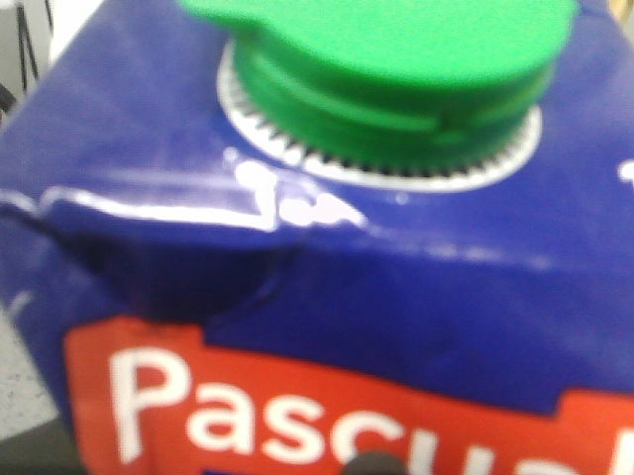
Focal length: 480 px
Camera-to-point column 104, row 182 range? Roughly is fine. approx. 55 mm
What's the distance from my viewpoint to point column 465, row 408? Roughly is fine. approx. 60 mm
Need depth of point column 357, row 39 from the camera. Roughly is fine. approx. 56 mm
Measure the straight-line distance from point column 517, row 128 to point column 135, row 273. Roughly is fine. approx. 50 mm
